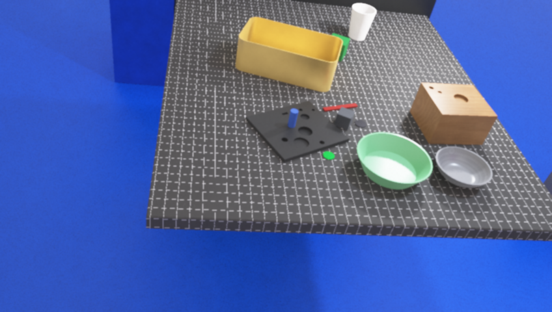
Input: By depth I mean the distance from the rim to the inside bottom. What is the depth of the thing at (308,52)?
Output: 7.6 cm
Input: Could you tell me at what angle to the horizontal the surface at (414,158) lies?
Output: 61 degrees
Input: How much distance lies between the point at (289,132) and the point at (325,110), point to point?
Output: 13.1 cm
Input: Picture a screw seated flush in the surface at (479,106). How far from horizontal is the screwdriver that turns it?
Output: 90 degrees
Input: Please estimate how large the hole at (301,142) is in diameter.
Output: 3.1 cm
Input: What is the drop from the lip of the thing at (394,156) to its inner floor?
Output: 3.2 cm
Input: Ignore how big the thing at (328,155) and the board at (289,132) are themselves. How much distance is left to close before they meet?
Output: 0.7 cm
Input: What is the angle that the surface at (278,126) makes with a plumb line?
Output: 90 degrees
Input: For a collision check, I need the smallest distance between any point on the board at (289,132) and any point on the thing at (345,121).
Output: 0.5 cm
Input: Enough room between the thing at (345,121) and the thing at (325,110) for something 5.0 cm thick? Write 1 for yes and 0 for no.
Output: 0
